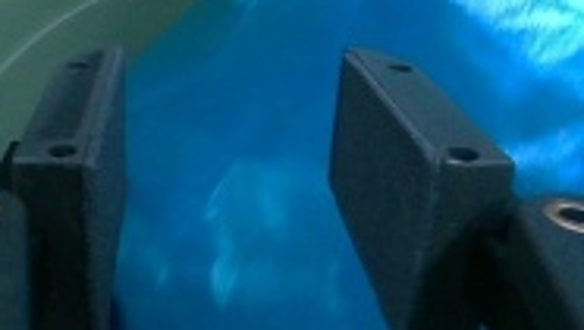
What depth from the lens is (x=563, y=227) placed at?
0.254ft

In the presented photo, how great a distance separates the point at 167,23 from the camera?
241 mm

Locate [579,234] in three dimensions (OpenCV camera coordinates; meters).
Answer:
(0.029, 0.007, 0.077)

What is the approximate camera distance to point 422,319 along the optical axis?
8.6 cm

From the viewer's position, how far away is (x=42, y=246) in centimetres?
7.3

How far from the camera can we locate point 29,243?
67 millimetres

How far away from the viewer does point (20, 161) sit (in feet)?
0.23

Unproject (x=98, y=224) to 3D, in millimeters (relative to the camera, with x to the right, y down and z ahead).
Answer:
(-23, 7, 79)

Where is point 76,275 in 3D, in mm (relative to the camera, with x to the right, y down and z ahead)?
(-25, 13, 77)

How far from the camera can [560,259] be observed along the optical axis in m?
0.07

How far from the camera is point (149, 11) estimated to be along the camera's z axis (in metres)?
0.23

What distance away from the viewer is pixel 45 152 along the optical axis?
2.89 inches
